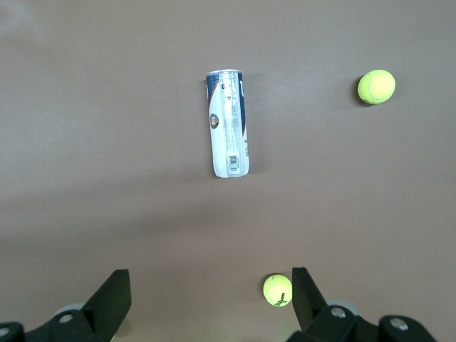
I'm trying to aim at the can at (224, 83) — tell me the sideways and up/down shift. Tell me briefly. It needs 0.004 m to the right and 0.185 m up.
Let me know the depth of the can at (224, 83). Tell me briefly. Looks like 0.524 m.
